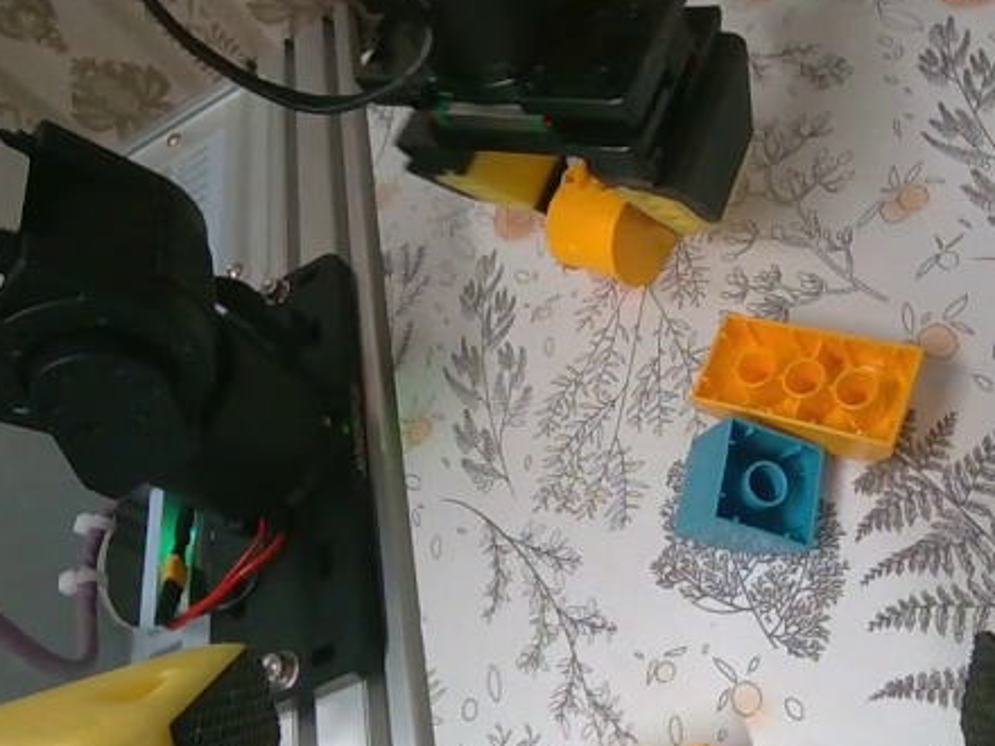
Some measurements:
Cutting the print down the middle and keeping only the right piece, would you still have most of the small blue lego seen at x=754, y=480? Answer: yes
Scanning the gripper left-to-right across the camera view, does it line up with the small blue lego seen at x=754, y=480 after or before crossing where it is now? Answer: after
